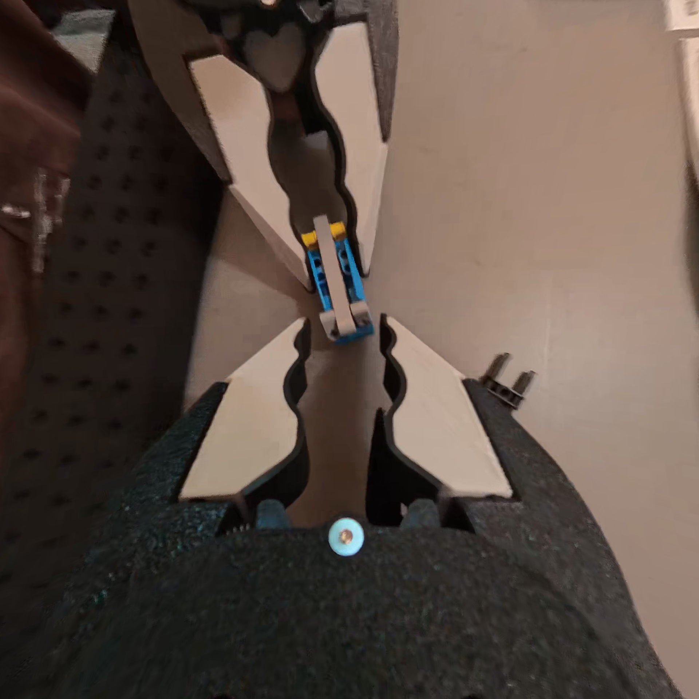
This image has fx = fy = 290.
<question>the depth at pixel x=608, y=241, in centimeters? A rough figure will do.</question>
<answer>17 cm</answer>
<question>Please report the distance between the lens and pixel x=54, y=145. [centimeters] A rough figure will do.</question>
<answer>20 cm</answer>
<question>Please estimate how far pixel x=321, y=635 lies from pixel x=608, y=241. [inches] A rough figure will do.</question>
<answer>9 in</answer>
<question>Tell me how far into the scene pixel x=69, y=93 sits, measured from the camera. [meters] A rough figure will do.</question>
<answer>0.21 m</answer>
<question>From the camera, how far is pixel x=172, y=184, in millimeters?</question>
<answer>184 mm</answer>
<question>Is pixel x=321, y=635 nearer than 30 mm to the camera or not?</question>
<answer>nope</answer>
